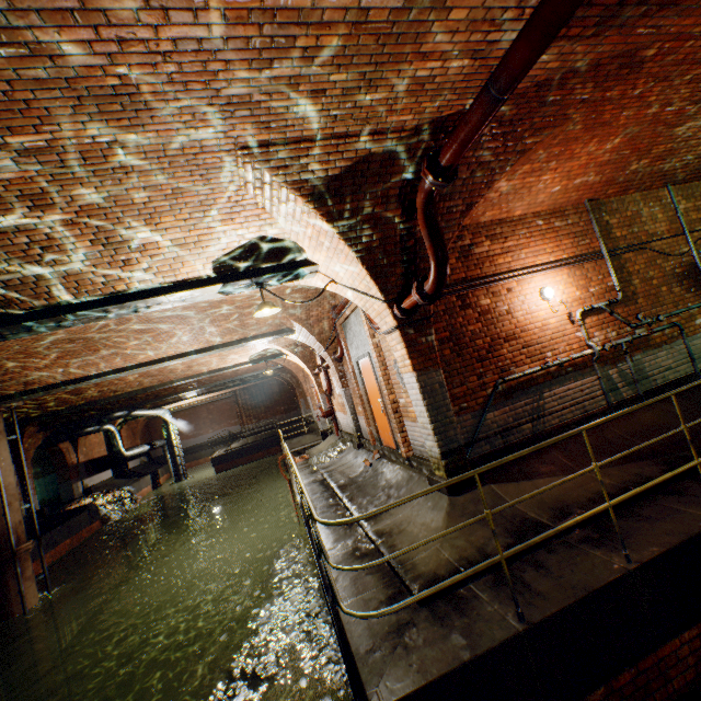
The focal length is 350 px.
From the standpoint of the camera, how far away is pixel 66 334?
6.67m

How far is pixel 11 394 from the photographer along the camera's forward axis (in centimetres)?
857

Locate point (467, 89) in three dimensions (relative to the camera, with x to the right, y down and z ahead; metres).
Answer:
(1.13, -2.52, 3.38)

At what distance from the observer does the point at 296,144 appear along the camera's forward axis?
3.42m

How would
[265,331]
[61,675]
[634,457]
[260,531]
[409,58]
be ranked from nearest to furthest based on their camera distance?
[409,58] < [634,457] < [265,331] < [61,675] < [260,531]

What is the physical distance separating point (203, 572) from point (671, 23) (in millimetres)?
24760

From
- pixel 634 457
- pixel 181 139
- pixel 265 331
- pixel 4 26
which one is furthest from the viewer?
pixel 265 331

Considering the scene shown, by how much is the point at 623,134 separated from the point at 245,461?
2643 centimetres

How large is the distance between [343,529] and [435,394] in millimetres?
2853

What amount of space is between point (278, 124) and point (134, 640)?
19.2 m

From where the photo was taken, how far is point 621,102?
438 centimetres

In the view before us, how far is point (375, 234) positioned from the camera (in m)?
4.71

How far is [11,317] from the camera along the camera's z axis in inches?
178

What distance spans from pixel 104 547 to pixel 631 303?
23.7 m

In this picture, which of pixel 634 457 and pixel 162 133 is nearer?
pixel 162 133

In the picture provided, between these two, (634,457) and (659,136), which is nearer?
(634,457)

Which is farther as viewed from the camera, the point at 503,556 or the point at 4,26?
the point at 503,556

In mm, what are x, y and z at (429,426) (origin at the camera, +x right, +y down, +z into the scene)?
(1199, 1150, 5293)

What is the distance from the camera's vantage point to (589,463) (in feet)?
17.1

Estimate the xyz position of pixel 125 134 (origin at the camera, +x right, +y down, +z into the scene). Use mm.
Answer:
(-1794, -1724, 2793)

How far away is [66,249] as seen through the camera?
3.87 m

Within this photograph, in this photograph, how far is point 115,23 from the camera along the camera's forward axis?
6.47 ft

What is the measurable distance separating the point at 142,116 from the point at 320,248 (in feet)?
8.63
